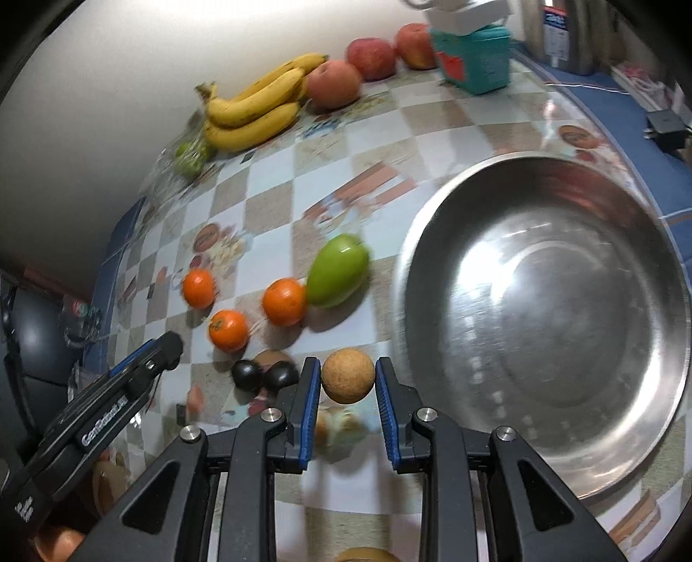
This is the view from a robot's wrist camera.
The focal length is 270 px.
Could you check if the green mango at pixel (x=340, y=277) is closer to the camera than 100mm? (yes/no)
no
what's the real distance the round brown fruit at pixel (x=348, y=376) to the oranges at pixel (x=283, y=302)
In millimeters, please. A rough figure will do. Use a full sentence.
Going straight from the round brown fruit at pixel (x=348, y=376) to the oranges at pixel (x=283, y=302) covers 89mm.
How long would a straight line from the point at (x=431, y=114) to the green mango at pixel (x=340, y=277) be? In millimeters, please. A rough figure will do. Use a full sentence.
Between the point at (x=431, y=114) and the green mango at pixel (x=340, y=277), the distance is 214mm.
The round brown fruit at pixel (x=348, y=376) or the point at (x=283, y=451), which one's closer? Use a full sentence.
When the point at (x=283, y=451) and the round brown fruit at pixel (x=348, y=376) are compared by distance to the camera, the closer is the point at (x=283, y=451).
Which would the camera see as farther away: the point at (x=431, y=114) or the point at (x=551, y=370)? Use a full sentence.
In terms of distance to the camera, between the point at (x=431, y=114) and the point at (x=551, y=370) the larger belongs to the point at (x=431, y=114).
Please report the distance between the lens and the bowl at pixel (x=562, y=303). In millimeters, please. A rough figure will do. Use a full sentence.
The bowl at pixel (x=562, y=303) lies at roughly 135mm from the camera.
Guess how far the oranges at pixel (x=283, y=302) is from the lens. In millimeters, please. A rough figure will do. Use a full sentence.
The photo places the oranges at pixel (x=283, y=302) at a depth of 184mm.
